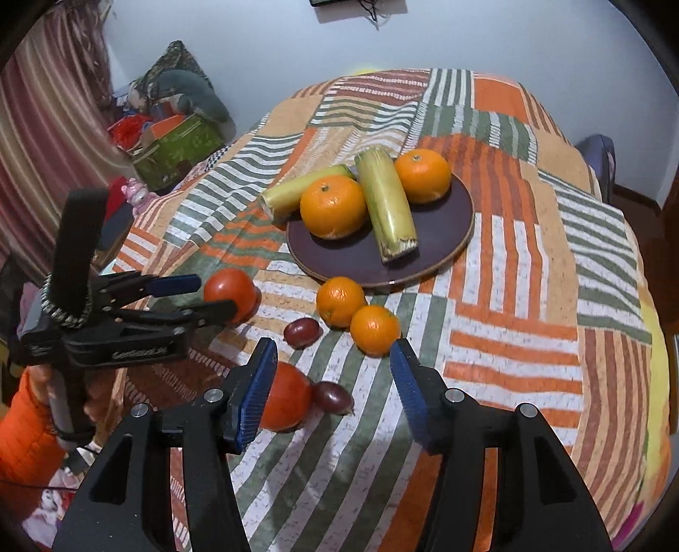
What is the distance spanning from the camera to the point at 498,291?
0.177 metres

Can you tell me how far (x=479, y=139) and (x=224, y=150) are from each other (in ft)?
2.758

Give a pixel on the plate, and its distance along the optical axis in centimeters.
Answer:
(458, 229), 20.8 centimeters

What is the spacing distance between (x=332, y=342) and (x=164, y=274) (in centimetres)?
21.5

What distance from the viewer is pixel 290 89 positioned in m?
1.108

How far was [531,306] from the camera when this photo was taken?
164 mm

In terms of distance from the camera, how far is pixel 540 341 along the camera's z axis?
0.147m

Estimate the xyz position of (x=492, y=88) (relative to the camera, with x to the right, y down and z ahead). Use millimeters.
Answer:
(346, -417, 370)

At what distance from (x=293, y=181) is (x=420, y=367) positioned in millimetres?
241

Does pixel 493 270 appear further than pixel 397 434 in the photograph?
Yes

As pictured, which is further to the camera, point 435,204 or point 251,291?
point 435,204

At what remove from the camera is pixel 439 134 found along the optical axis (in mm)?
330

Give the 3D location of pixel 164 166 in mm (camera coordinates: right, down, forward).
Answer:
(-951, -651, 1159)

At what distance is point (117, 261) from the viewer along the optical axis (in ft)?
1.112

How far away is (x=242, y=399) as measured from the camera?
0.074 m

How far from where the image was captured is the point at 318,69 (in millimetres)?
986

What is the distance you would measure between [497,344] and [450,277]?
6.5 centimetres

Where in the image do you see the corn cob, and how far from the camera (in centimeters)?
(385,206), 20.7 centimeters

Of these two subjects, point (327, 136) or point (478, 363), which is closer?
point (478, 363)
